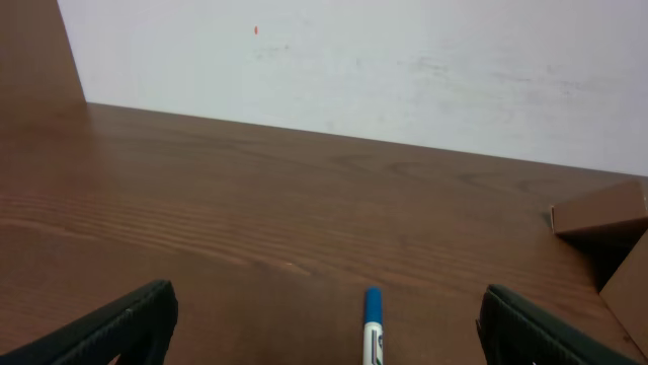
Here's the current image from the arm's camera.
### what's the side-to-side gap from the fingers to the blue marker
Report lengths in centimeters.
right by 3.8

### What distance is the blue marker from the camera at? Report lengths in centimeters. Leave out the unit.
26.7

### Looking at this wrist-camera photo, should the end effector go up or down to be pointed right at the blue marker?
down

